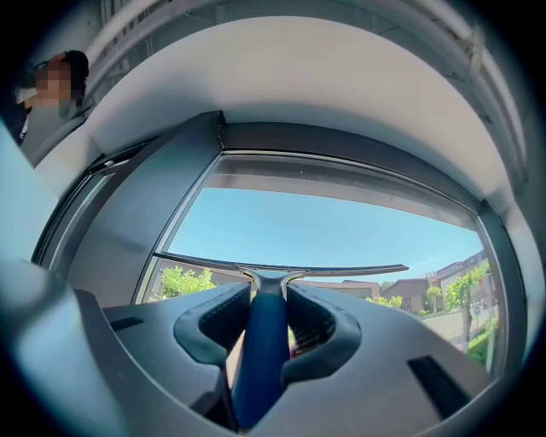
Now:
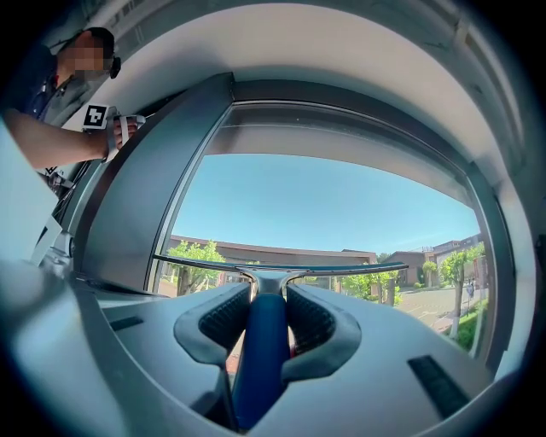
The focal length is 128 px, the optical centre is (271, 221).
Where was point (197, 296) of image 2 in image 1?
on the gripper
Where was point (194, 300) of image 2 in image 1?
on the gripper
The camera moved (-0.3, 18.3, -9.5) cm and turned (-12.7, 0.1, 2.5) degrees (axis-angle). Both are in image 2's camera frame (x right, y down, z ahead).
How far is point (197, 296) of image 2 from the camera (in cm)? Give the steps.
Same point in image 1: it moves with the camera, so can't triangulate
Depth ~ 6.3 cm
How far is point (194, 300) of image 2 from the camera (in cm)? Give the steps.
Same point in image 1: it moves with the camera, so can't triangulate
Depth ~ 5.9 cm
